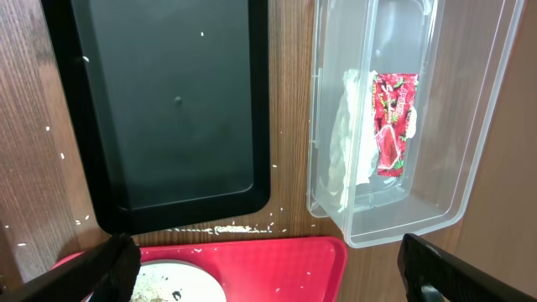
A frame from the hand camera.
### The red wrapper at column 394, row 85, relative to the gripper: left side or right side?
Right

### Operator check: the black tray at column 164, row 80 left or right of TCP?
Left

### Along the approach direction, how far is the black tray at column 164, row 80 past the fingertips, in millimeters?
220 millimetres

